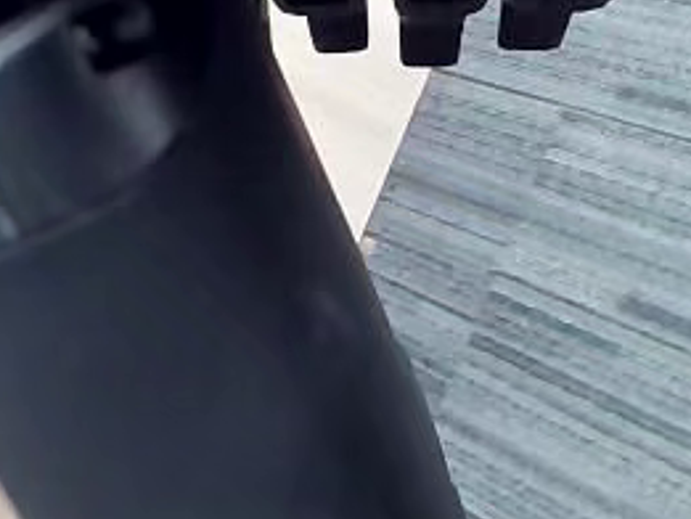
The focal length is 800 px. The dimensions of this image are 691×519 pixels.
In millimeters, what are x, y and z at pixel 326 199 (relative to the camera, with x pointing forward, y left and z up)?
(62, 1, 5)

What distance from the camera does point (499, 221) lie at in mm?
655

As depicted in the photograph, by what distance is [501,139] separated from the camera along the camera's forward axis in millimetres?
658

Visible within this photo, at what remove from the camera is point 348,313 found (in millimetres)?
62

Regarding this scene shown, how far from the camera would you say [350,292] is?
62 mm

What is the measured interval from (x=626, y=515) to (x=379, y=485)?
0.59m

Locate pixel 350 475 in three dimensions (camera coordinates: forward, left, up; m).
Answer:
(0.063, 0.000, -0.016)

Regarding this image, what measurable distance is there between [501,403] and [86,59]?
0.63 meters

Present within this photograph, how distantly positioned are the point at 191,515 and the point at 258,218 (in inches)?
0.89

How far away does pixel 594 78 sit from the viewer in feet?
2.05

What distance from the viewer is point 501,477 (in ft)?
2.11

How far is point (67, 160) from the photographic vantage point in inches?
1.88

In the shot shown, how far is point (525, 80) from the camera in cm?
65.2

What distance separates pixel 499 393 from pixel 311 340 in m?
0.61

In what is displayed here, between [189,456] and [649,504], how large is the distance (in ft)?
1.97

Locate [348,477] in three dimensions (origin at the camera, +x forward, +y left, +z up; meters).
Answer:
(0.063, 0.000, -0.016)

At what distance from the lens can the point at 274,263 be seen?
0.184ft

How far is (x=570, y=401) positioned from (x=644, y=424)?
2.04 inches
